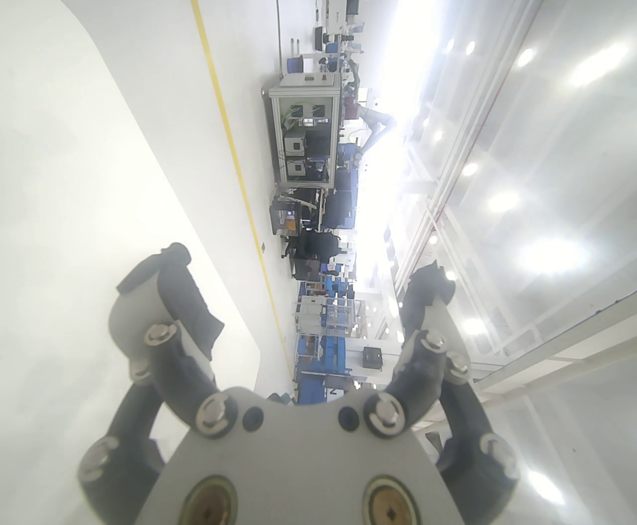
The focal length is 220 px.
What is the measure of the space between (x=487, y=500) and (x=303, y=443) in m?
0.05

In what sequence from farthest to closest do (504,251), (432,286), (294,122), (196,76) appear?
(504,251), (294,122), (196,76), (432,286)

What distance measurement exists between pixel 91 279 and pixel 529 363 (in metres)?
4.95

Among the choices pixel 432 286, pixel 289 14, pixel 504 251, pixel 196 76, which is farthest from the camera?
pixel 504 251

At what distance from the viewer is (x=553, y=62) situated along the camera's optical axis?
11.325ft

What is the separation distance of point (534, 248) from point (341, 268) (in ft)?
12.51

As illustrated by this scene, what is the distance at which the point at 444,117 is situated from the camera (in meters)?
5.63

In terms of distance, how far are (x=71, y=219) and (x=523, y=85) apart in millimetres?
6337

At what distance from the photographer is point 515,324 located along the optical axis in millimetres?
3933

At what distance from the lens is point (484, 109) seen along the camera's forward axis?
4.57 meters

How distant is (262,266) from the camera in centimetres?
299.9

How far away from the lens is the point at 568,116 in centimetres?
316.9

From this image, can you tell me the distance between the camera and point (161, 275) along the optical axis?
3.78 inches

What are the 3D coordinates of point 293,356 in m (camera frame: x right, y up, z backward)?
(-0.304, -2.333, -5.395)

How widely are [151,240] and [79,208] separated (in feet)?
0.35

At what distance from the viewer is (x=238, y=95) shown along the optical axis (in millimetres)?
1974

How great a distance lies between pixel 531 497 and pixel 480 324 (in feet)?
8.45

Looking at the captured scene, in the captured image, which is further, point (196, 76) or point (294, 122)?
point (294, 122)

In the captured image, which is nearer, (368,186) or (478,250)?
(478,250)

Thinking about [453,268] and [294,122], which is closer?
[294,122]

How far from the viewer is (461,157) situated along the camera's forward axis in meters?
5.12

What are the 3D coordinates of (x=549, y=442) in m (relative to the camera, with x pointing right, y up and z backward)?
(3.656, -2.732, -3.343)

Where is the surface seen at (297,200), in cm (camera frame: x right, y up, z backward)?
(-13.3, 94.6, -344.3)
